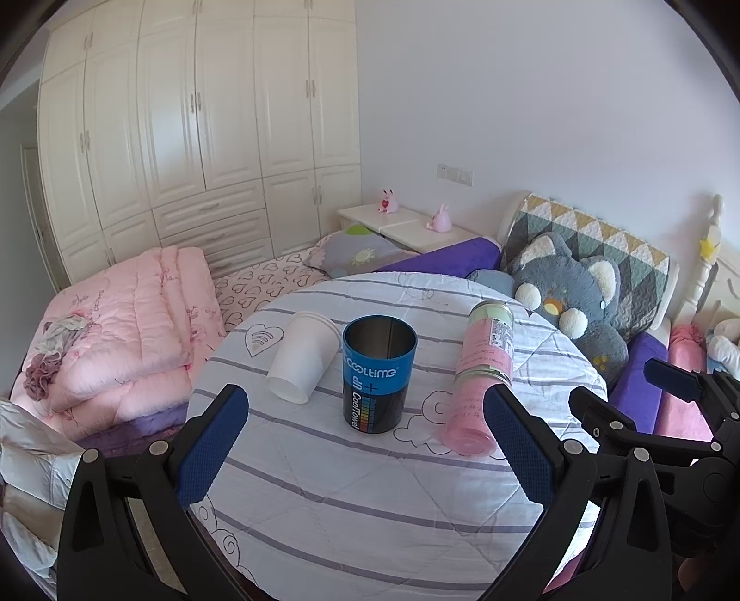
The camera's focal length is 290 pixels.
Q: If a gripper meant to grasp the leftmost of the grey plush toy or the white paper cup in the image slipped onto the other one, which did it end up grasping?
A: The grey plush toy.
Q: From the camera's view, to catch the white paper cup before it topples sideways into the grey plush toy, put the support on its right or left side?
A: Right.
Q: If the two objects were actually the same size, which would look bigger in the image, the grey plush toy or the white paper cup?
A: The white paper cup.
